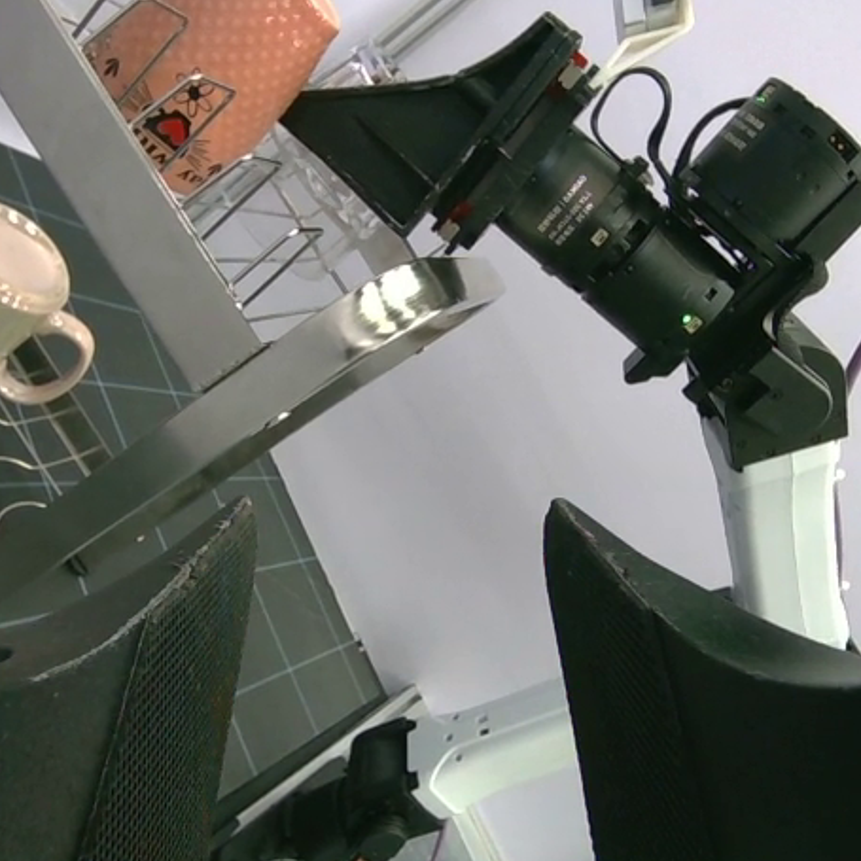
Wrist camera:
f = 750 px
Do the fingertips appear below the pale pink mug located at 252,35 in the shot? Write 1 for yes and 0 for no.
1.
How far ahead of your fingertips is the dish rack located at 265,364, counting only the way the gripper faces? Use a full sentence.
The axial distance from the jaws to the dish rack located at 265,364 is 8.4 centimeters.
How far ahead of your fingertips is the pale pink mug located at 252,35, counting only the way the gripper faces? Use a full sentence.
The axial distance from the jaws to the pale pink mug located at 252,35 is 19.9 centimeters.
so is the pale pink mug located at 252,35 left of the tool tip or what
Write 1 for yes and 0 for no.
1
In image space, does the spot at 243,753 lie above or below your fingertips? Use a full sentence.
In the photo, the spot at 243,753 is below the fingertips.
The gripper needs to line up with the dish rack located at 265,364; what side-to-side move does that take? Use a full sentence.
The left/right displacement of the dish rack located at 265,364 relative to the tool tip is 4.3 centimeters to the left.
